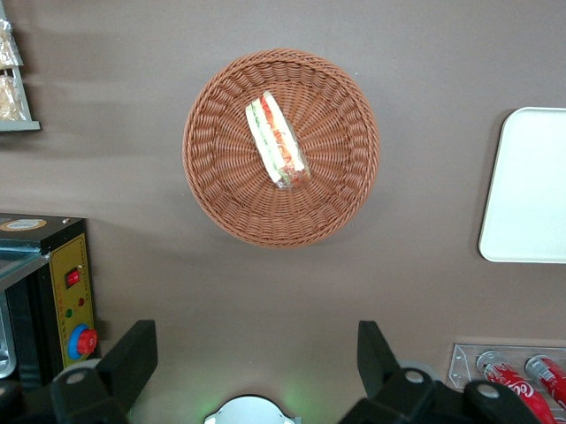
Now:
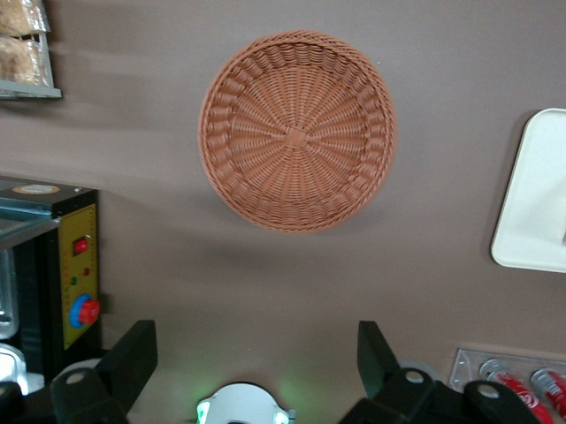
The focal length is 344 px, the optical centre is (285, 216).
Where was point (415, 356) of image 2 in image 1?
[413, 354]
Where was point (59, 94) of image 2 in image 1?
[38, 127]
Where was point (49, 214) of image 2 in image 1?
[38, 250]
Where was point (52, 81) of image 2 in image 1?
[29, 114]
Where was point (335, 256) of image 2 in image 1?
[328, 265]
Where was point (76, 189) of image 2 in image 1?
[63, 220]
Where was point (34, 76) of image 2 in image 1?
[11, 111]
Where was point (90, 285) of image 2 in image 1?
[86, 315]
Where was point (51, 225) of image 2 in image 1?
[42, 262]
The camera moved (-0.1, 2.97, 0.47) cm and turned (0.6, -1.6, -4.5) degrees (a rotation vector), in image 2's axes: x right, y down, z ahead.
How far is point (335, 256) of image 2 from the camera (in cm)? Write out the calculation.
Match in image 1: (328, 265)
Lens distortion: small
With the camera's turn undone = (328, 265) rotated by (-0.6, 1.6, 4.5) degrees = (334, 272)
Shift in y = 272 - 256 = 16 px
Pixels from centre = 272 - 216 = 56 px
Depth = (focal length × move down - pixels from centre × move ahead) / shift = (344 × 2.97 - 56 × 0.47) / 16 = (1021.68 - 26.32) / 16 = 995.36 / 16 = 62.2 cm
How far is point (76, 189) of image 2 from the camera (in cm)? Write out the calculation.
Match in image 1: (63, 220)
Lens distortion: small
With the camera's turn undone = (63, 220) rotated by (-0.6, 1.6, 4.5) degrees = (77, 207)
Shift in y = 207 - 189 = 18 px
Pixels from centre = 207 - 216 = -9 px
Depth = (focal length × move down - pixels from centre × move ahead) / shift = (344 × 2.97 - (-9) × 0.47) / 18 = (1021.68 - (-4.23)) / 18 = 1025.91 / 18 = 57.0 cm
